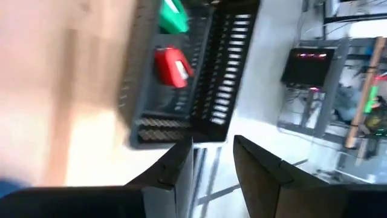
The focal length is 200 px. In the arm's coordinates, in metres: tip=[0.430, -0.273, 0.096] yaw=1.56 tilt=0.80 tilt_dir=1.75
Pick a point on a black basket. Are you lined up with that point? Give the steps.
Black basket: pixel (175, 103)
Spot straight below the gripper: (131, 113)
Offset right in the picture ≈ 0.049 m
Offset up in the picture ≈ 0.004 m
Picture right, in the arm's axes = (cos(yaw), sin(yaw)) = (cos(1.56), sin(1.56)) = (0.011, 1.000)
Picture up, in the arm's axes = (-sin(yaw), cos(yaw)) = (-1.000, 0.011)
Move = offset right × picture right + offset up × picture up = 0.049 × (0.011, 1.000) + 0.004 × (-1.000, 0.011) = (-0.003, 0.049) m
Goal = tip + move = (0.430, -0.273) + (-0.003, 0.049) = (0.427, -0.224) m
Distance to move = √((-0.003)² + 0.049²) = 0.049 m
Lined up (within 0.02 m)? 0.049 ≥ 0.02, so no
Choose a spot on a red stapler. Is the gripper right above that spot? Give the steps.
Red stapler: pixel (172, 65)
Spot straight below the gripper: (131, 113)
Offset right in the picture ≈ 0.030 m
Offset up in the picture ≈ 0.042 m
Picture right, in the arm's axes = (cos(yaw), sin(yaw)) = (cos(1.56), sin(1.56)) = (0.011, 1.000)
Picture up, in the arm's axes = (-sin(yaw), cos(yaw)) = (-1.000, 0.011)
Move = offset right × picture right + offset up × picture up = 0.030 × (0.011, 1.000) + 0.042 × (-1.000, 0.011) = (-0.042, 0.030) m
Goal = tip + move = (0.430, -0.273) + (-0.042, 0.030) = (0.388, -0.243) m
Distance to move = √((-0.042)² + 0.030²) = 0.052 m
Lined up (within 0.02 m)? 0.052 ≥ 0.02, so no
